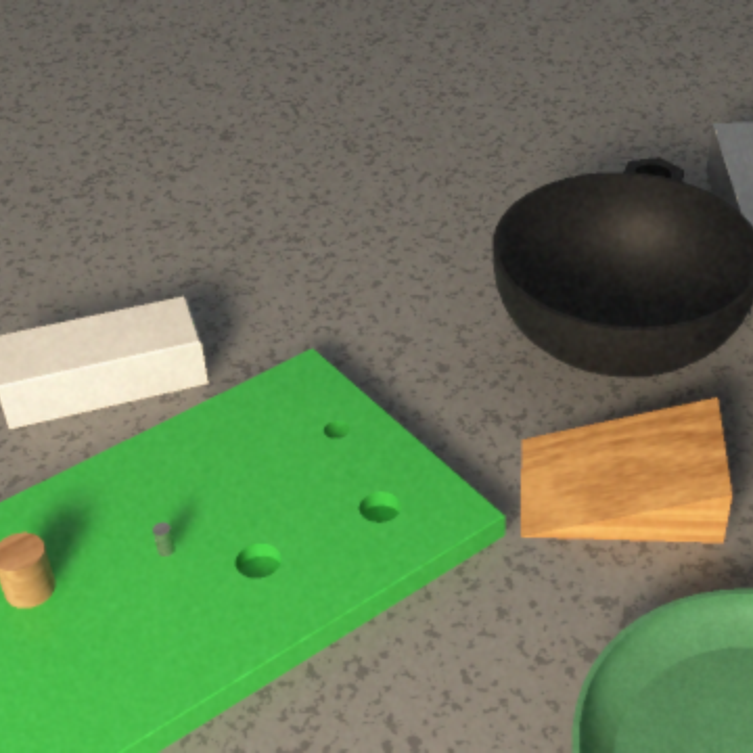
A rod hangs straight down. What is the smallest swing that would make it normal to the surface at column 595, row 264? roughly 41 degrees
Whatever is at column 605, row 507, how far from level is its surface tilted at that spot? roughly 18 degrees
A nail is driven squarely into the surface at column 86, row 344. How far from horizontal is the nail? roughly 90 degrees
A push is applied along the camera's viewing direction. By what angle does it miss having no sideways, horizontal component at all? roughly 49 degrees
